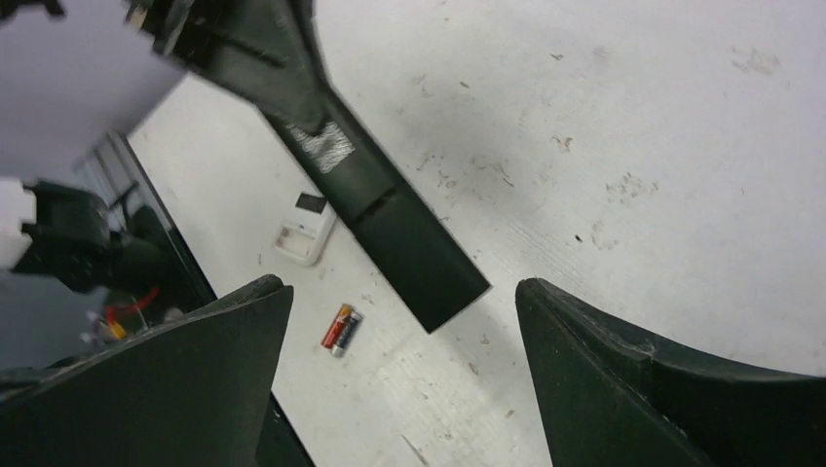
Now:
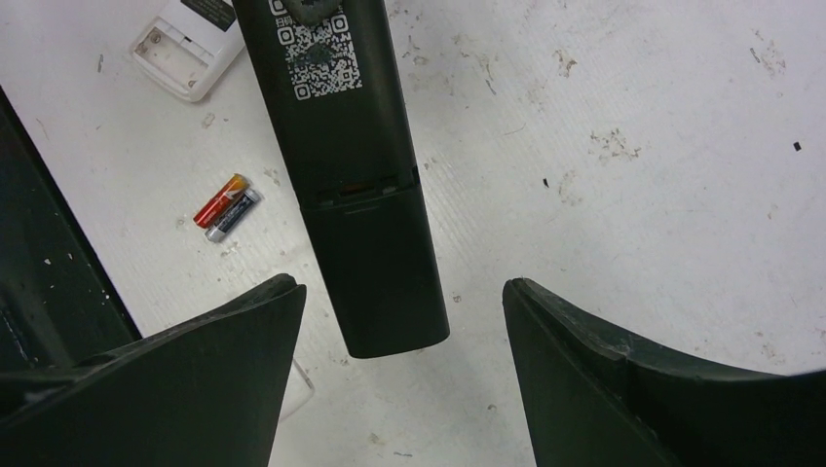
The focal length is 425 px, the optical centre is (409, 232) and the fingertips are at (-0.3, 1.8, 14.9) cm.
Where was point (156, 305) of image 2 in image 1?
[307, 415]
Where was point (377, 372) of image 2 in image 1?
[477, 441]
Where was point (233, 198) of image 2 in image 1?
[344, 322]
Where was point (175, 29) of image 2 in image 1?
[294, 223]
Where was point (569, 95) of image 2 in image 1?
[575, 164]
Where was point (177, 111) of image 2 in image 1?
[303, 274]
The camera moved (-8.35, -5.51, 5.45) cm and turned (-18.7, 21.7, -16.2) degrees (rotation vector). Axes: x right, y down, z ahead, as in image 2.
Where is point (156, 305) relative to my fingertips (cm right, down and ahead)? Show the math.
Match in image 1: (307, 415)
Lens distortion: small
Without the rotation = (307, 415) rotated by (18.7, -21.7, 16.2) degrees = (91, 223)
Disparity in y = 223 - 305 = -82 px
Pixels from centre = 223 - 232 = -9 px
Depth = (focal length * move down - pixels from centre * move ahead) / disparity = (425 * (-5.51) - (-9) * 5.45) / (-82) = (-2341.75 - (-49.05)) / (-82) = -2292.7 / (-82) = 28.0 cm
Right of the camera: about -17.0 cm
Down from the camera: about 4.8 cm
Offset = (right, down, depth) - fingertips = (-17.0, 4.8, 28.0) - (-0.3, 1.8, 14.9) = (-16.7, 3.0, 13.1) cm
Between the fingers? no
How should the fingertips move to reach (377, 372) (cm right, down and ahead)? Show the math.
Match in image 1: (477, 441)
Lens distortion: small
Without the rotation = (477, 441) rotated by (18.7, -21.7, 16.2) degrees = (277, 280)
Disparity in x = 277 - 377 = -100 px
Pixels from centre = 277 - 409 = -132 px
Depth = (focal length * move right - pixels from centre * move ahead) / disparity = (425 * (-8.35) - (-132) * 5.45) / (-100) = (-3548.75 - (-719.4)) / (-100) = -2829.35 / (-100) = 28.3 cm
Right of the camera = (x - centre x) * depth / focal length = (377 - 409) * 28.3 / 425 = -2.1 cm
Down from the camera = (y - centre y) * depth / focal length = (372 - 232) * 28.3 / 425 = 9.3 cm
Offset = (right, down, depth) - fingertips = (-2.1, 9.3, 28.3) - (-0.3, 1.8, 14.9) = (-1.8, 7.5, 13.4) cm
Between the fingers? no
